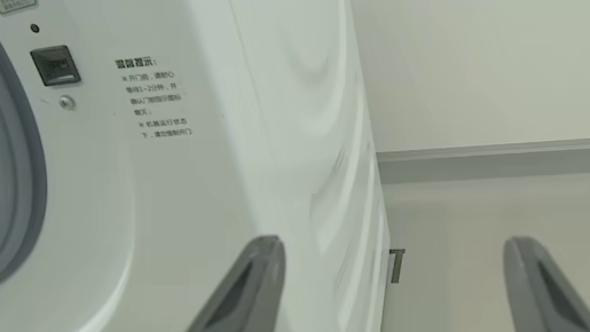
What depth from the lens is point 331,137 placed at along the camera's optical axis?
0.583 metres

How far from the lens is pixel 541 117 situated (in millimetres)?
957

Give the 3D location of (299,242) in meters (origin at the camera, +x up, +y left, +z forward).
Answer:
(-0.059, -0.002, 0.434)

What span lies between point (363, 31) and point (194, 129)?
67.9cm

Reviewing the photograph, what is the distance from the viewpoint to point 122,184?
376 mm

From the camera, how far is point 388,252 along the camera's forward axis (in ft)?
3.009

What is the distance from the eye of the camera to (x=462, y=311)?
0.770 meters

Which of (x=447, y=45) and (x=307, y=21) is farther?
(x=447, y=45)

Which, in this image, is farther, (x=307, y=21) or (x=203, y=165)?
(x=307, y=21)

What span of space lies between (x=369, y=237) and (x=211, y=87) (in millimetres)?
465

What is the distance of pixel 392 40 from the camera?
0.960 meters

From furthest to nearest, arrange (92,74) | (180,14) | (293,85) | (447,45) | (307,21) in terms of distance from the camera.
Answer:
(447,45), (307,21), (293,85), (92,74), (180,14)

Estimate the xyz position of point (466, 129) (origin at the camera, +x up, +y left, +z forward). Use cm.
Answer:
(6.7, -30.4, 99.6)

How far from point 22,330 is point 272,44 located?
1.018ft

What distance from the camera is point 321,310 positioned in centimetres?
47.3

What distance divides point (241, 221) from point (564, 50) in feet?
2.472

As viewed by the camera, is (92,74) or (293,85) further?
(293,85)

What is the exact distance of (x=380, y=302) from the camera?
0.783 metres

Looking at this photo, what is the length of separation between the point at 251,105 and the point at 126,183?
9.1cm

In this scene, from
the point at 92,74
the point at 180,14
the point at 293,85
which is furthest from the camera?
the point at 293,85

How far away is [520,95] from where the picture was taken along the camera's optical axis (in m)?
0.950

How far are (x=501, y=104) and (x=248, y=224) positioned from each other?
0.731 meters

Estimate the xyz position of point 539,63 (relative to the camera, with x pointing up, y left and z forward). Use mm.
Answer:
(173, -401, 920)
